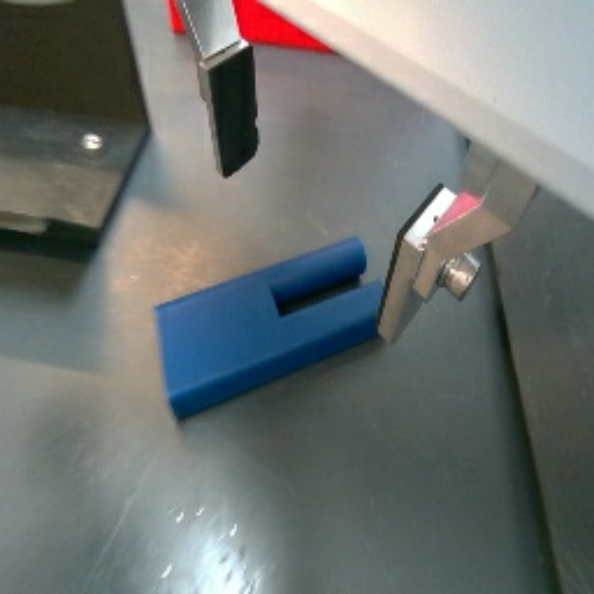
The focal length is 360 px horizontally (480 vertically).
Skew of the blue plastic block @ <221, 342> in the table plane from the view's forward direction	65 deg
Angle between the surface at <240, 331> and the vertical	90 deg
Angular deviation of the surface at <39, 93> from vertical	1 deg
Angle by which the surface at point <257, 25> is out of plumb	1 deg
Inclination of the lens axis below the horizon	53 deg
